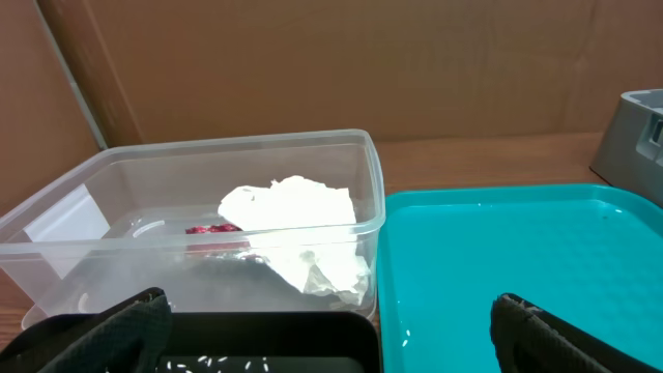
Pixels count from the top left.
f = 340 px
farther-by point (405, 37) vs point (469, 231)	15 centimetres.
point (48, 260) camera range	27 centimetres.
deeper of point (95, 193) and point (89, 106)	Point (89, 106).
point (48, 260) to point (405, 37) straight line	52 centimetres.
farther item, point (60, 342) vs point (502, 174)	Point (502, 174).
Euclidean point (469, 231)–point (95, 193)	42 centimetres.
